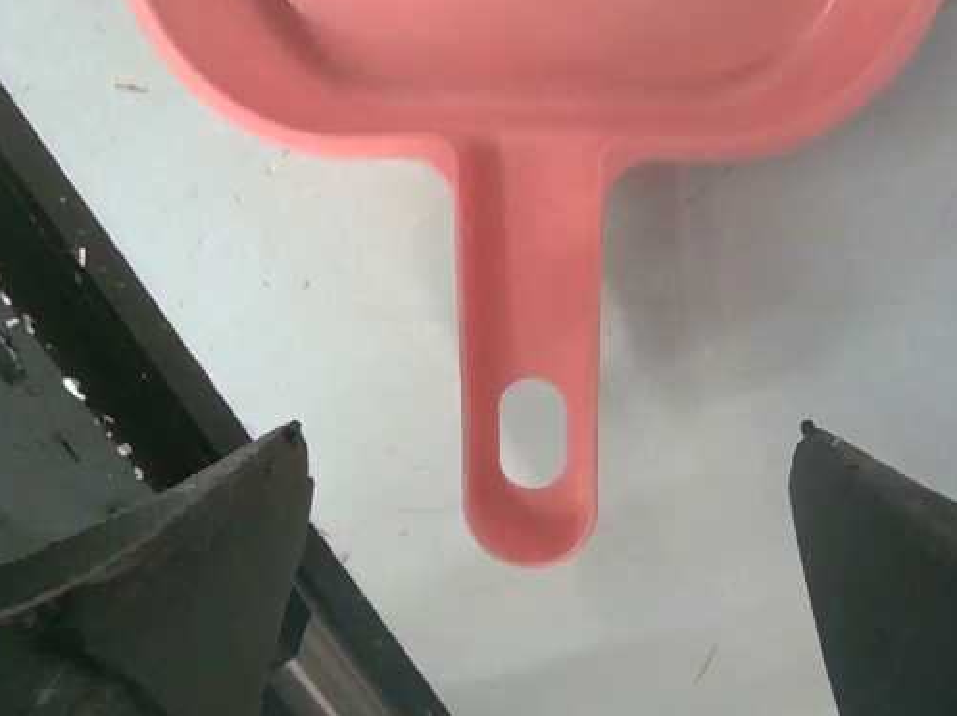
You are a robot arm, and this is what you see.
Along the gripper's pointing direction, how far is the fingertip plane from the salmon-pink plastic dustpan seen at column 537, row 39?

About 2.9 in.

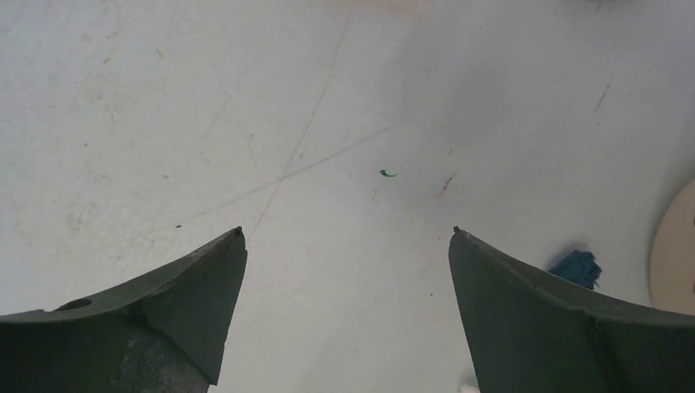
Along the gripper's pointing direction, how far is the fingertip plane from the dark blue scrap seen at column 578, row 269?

About 1.6 in.

